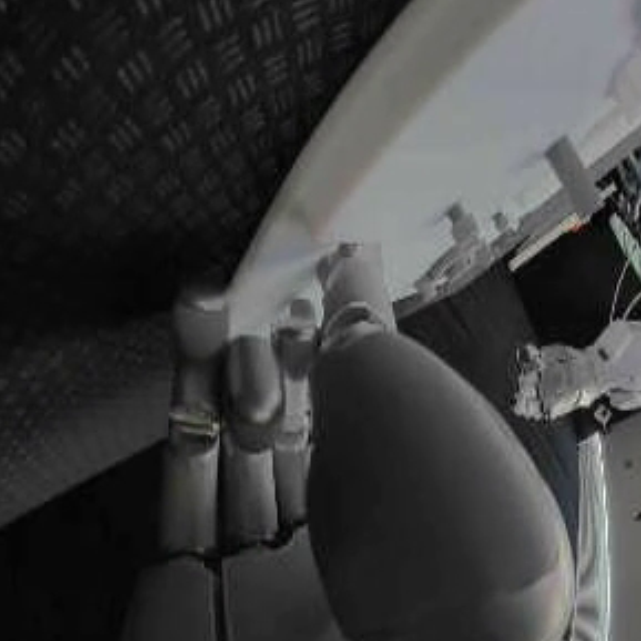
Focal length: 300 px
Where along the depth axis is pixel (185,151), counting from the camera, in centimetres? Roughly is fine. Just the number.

7

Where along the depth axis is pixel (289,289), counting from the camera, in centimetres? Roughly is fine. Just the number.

15

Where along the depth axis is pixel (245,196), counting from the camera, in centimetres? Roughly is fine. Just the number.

9

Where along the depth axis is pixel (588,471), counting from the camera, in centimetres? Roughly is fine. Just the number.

170

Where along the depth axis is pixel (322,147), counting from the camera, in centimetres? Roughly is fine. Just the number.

8

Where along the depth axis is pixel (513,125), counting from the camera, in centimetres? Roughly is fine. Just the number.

8

